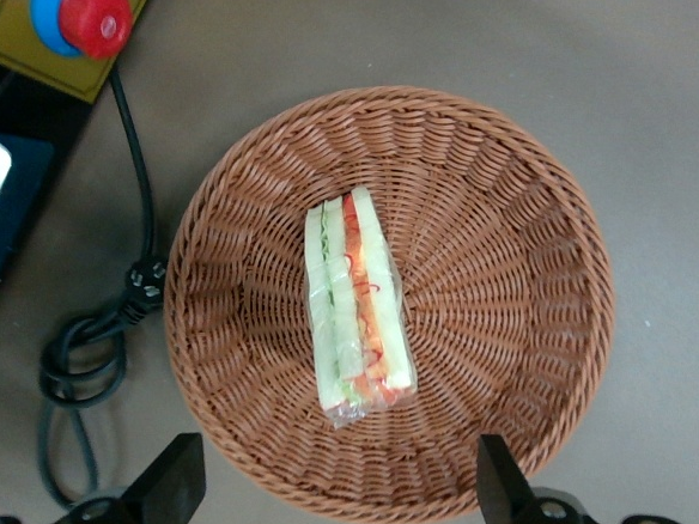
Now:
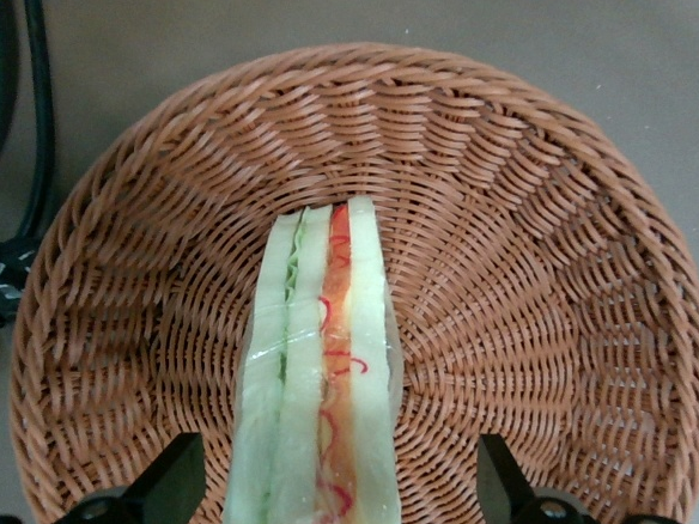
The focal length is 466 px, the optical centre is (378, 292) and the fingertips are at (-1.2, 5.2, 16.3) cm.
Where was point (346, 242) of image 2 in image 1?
[355, 218]
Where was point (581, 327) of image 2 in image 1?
[526, 246]
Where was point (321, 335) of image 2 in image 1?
[350, 275]
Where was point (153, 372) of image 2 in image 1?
[245, 330]
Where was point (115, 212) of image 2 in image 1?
[208, 227]
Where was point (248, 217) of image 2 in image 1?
[287, 214]
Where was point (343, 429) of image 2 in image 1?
[371, 321]
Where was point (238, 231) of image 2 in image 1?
[283, 225]
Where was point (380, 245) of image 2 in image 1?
[376, 216]
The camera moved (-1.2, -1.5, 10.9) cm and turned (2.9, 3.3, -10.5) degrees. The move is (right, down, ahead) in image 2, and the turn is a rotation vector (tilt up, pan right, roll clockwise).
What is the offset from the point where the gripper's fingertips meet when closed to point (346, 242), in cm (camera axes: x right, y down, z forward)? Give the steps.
In image 1: (355, 218)
Lens distortion: small
Corrected for the turn = (355, 218) rotated by (-2.9, -3.3, 10.5) degrees = (340, 236)
Parallax in x = 340 − 346 = -6 px, too small to triangulate
Depth by eye ≈ 19.1 cm
Right of the camera = (x − centre x) × depth ÷ focal length = (346 − 378) × 19.1 ÷ 466 = -1.3 cm
Down from the camera = (y − centre y) × depth ÷ focal length = (242 − 292) × 19.1 ÷ 466 = -2.0 cm
Offset = (right, down, depth) − fingertips = (-1.3, -2.0, 19.1) − (-1.2, 5.2, 16.3) = (-0.1, -7.2, 2.8) cm
Between the fingers? no
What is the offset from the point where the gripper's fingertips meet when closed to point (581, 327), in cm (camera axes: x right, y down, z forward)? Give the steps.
In image 1: (526, 246)
Lens distortion: small
Corrected for the turn = (526, 246) rotated by (-2.9, -3.3, 10.5) degrees = (500, 295)
Parallax in x = 500 − 581 = -81 px
Pixels from centre = 500 − 378 = 122 px
Depth = (focal length × move right − pixels from centre × move ahead) ÷ parallax = (466 × (-1.2) − 122 × 10.9) ÷ (-81) = (-559.2 − 1329.8) ÷ (-81) = -1889 ÷ (-81) = 23.3 cm
Right of the camera = (x − centre x) × depth ÷ focal length = (581 − 378) × 23.3 ÷ 466 = 10.2 cm
Down from the camera = (y − centre y) × depth ÷ focal length = (327 − 292) × 23.3 ÷ 466 = 1.8 cm
Offset = (right, down, depth) − fingertips = (10.2, 1.8, 23.3) − (-1.2, 5.2, 16.3) = (11.4, -3.4, 7.0) cm
Between the fingers? no
